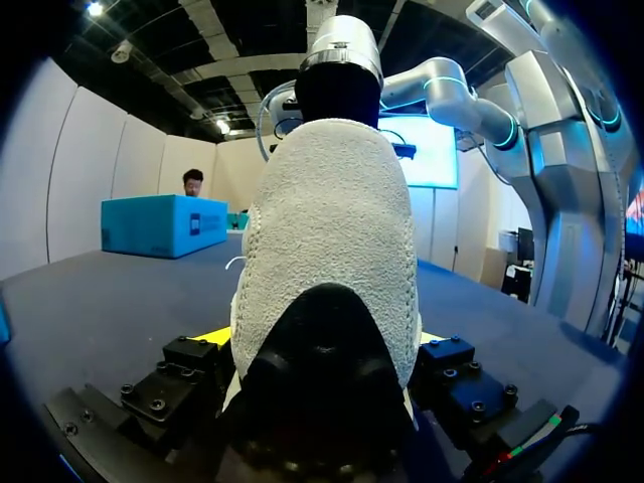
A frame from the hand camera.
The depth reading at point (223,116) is 3.83m.
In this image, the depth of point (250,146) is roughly 2.43m.
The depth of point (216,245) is 0.61m.
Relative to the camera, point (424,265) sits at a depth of 0.51m.
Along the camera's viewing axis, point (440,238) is 2.23m out.
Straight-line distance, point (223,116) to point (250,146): 2.54m.
